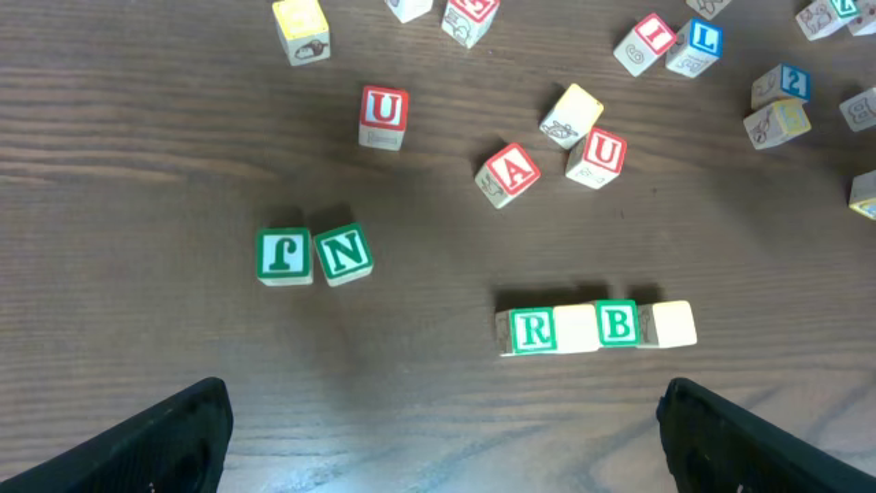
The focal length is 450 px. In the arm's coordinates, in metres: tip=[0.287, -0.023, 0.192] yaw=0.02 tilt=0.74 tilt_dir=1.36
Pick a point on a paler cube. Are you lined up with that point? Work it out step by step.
Paler cube: pixel (698, 48)
Spot straight below the gripper: (375, 378)
Gap right in the picture: about 0.250 m
Gap up in the picture: about 0.260 m
Picture right, in the arm's axes = (cos(yaw), sin(yaw)) = (cos(0.02), sin(0.02)) = (1.000, 0.020)
Picture up, in the arm's axes = (-sin(yaw), cos(yaw)) = (-0.020, 1.000)
Move = gap right * picture right + gap up * picture up = 0.250 * (1.000, 0.020) + 0.260 * (-0.020, 1.000) = (0.245, 0.265) m
New position = tip + move = (0.287, -0.023) + (0.245, 0.265) = (0.532, 0.242) m
Distance to move = sqrt(0.245^2 + 0.265^2) = 0.361 m
Lined up (within 0.02 m)? 0.361 >= 0.02, so no
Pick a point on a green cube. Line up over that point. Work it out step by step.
Green cube: pixel (284, 254)
Spot straight below the gripper: (375, 378)
Gap right in the picture: about -0.058 m
Gap up in the picture: about 0.070 m
Picture right, in the arm's axes = (cos(yaw), sin(yaw)) = (cos(0.02), sin(0.02)) = (1.000, 0.020)
Picture up, in the arm's axes = (-sin(yaw), cos(yaw)) = (-0.020, 1.000)
Move = gap right * picture right + gap up * picture up = -0.058 * (1.000, 0.020) + 0.070 * (-0.020, 1.000) = (-0.059, 0.069) m
New position = tip + move = (0.287, -0.023) + (-0.059, 0.069) = (0.228, 0.046) m
Distance to move = sqrt((-0.059)^2 + 0.069^2) = 0.091 m
Already lined up (within 0.02 m)? 0.091 >= 0.02, so no
